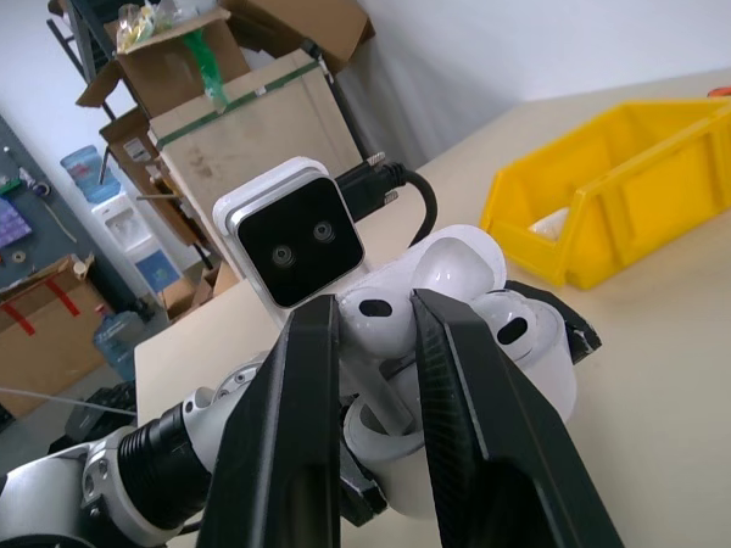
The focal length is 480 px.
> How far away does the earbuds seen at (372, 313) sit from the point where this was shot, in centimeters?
10.0 cm from the camera.
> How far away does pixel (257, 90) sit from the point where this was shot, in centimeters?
109.7 cm from the camera.
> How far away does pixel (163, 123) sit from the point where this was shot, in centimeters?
103.7 cm from the camera.
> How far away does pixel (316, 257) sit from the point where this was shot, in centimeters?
18.5 cm from the camera.
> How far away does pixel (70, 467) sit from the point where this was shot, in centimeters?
24.4 cm from the camera.
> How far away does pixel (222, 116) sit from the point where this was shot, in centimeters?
108.2 cm from the camera.
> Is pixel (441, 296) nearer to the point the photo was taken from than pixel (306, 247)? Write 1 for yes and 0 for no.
1
